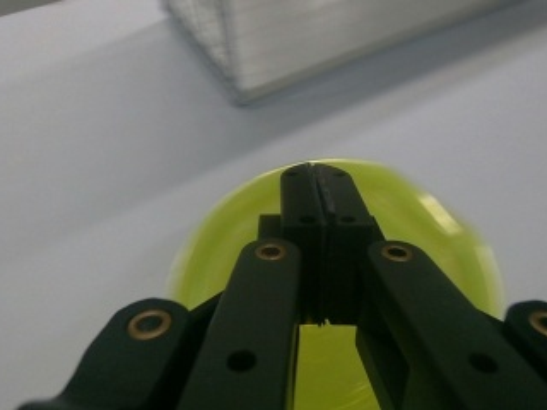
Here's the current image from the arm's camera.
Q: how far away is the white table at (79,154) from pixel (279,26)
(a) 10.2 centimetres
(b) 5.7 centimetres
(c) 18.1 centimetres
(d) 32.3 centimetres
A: c
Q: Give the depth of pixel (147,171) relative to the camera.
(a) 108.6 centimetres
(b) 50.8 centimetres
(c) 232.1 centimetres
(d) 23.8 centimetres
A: d
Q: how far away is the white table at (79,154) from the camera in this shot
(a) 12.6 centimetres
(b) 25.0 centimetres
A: b
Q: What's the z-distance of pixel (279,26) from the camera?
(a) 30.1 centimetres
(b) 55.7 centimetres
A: a
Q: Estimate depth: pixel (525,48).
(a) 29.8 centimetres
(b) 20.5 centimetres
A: a
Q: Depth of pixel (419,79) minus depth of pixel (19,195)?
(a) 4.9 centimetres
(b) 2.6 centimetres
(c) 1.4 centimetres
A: a
